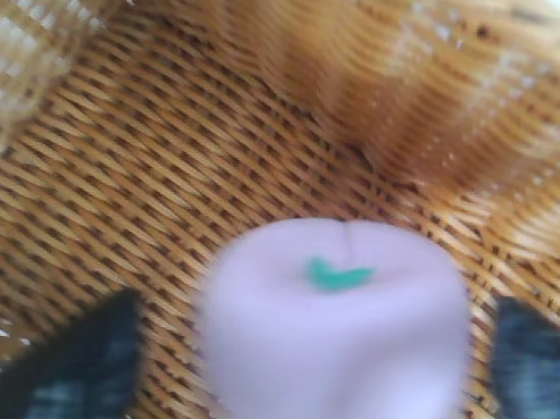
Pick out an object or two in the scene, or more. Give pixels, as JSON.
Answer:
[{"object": "basket weave", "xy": [233, 151]}, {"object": "peach", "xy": [334, 338]}]

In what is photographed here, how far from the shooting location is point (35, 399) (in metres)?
0.098

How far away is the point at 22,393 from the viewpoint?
0.307ft

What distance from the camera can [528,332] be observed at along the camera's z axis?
0.116 m

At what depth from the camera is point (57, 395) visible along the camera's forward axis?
10.4cm
